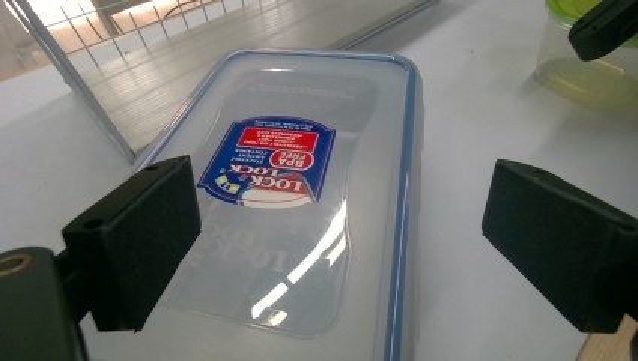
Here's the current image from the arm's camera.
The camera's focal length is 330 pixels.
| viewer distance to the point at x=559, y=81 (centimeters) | 28 |
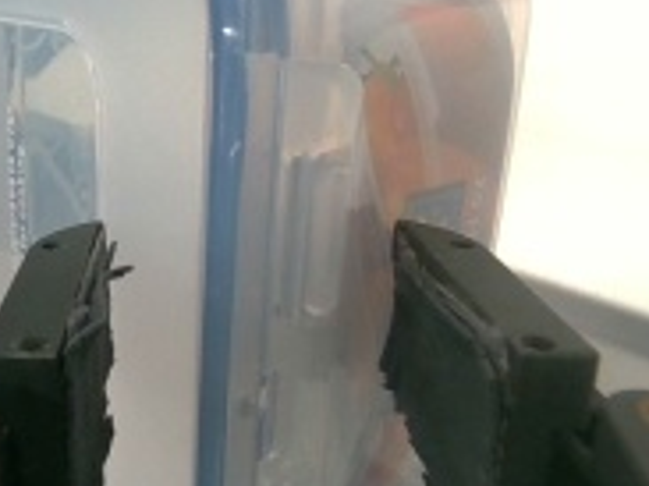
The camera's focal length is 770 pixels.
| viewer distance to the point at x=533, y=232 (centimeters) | 43 |
